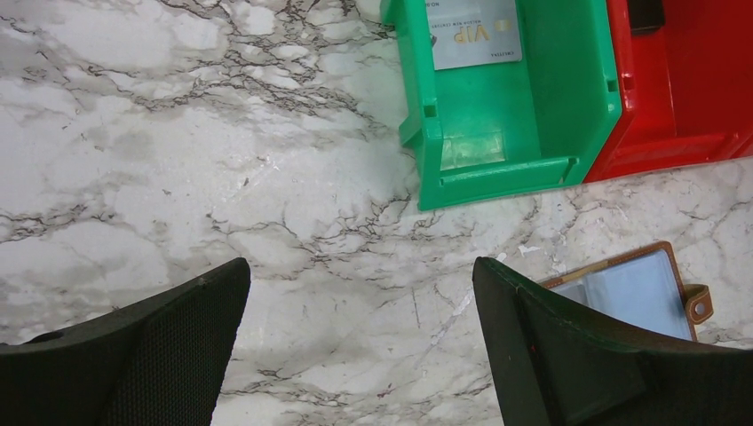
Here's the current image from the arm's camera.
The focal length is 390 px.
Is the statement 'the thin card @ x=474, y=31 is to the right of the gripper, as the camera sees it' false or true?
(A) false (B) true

(B) true

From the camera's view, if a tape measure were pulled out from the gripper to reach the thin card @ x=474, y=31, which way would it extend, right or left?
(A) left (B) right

(B) right

